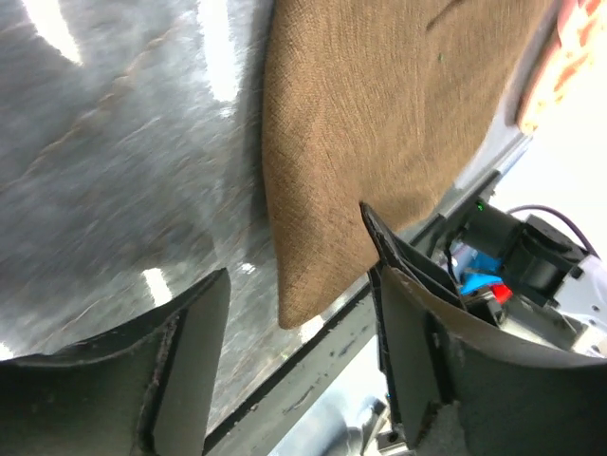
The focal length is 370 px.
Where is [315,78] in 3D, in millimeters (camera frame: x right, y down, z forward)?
(2, -57, 139)

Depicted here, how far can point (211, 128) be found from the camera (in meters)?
0.124

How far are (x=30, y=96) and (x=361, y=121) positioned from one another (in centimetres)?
13.3

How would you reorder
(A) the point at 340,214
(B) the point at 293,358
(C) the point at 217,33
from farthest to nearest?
(B) the point at 293,358, (A) the point at 340,214, (C) the point at 217,33

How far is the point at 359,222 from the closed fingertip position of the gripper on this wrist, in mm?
61

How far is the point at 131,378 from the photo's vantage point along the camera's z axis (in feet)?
0.219

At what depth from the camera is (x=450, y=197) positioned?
1.388 feet

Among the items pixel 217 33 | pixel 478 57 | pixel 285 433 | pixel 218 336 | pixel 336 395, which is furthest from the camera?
pixel 336 395

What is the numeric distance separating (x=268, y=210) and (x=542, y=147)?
725mm

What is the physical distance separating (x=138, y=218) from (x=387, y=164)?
0.149 meters

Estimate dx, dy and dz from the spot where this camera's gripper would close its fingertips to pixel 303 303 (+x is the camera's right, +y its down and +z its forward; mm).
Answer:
(0, 13, 11)

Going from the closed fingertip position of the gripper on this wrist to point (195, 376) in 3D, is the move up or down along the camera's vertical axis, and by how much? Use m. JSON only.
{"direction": "down", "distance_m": 0.022}

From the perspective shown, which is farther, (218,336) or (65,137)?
(218,336)

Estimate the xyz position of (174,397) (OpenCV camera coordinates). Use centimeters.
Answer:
(-3.2, 4.0, 8.8)

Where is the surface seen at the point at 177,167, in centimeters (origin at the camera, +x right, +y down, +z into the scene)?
(-4.3, -2.0, 12.1)

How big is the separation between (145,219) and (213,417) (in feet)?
0.552

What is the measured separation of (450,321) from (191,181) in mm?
93

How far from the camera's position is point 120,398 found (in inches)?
2.47

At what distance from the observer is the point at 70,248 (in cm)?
10.7

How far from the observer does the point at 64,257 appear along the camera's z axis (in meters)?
0.106

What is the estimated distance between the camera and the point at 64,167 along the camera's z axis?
94mm

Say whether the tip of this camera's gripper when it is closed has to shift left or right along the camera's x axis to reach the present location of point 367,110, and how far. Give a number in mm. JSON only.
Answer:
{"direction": "right", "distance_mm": 30}

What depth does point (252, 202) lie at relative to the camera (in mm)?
160

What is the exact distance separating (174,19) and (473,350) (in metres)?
0.106

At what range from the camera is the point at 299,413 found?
14.51 inches

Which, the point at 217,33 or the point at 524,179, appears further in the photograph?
the point at 524,179
